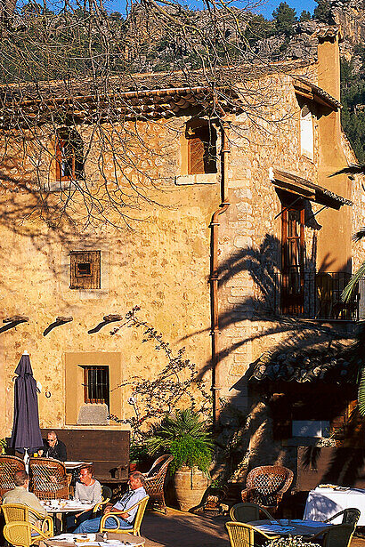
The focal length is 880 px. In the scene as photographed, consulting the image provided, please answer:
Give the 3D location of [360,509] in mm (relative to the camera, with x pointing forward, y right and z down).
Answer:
(11608, 2383, 3149)

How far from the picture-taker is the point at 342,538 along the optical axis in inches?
354

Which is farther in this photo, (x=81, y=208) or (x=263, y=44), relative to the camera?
(x=81, y=208)

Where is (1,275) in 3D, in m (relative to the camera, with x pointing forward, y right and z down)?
(17.89, -3.65, 0.04)

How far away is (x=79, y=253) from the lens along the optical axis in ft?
56.8

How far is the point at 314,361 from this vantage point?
14630 mm

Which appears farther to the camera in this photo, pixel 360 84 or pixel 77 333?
pixel 360 84

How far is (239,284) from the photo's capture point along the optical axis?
16.0 metres

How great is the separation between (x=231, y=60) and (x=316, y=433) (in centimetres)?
846

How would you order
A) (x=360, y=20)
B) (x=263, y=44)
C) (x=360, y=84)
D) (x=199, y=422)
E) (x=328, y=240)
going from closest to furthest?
(x=263, y=44), (x=199, y=422), (x=328, y=240), (x=360, y=84), (x=360, y=20)

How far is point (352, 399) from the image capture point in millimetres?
14500

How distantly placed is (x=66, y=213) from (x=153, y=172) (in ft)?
6.46

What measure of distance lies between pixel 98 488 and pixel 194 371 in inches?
186

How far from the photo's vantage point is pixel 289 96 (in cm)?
1796

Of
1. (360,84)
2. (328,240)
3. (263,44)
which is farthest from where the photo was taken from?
(360,84)

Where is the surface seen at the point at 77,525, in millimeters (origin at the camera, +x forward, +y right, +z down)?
(11929, -1441, 3438)

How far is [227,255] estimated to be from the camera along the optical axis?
16148mm

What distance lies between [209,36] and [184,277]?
28.5 ft

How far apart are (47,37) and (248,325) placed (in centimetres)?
853

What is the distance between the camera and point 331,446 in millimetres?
13434

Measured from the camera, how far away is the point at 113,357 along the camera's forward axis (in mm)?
16798

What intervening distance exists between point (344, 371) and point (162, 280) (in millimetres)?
4166

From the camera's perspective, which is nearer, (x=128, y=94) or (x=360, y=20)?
(x=128, y=94)
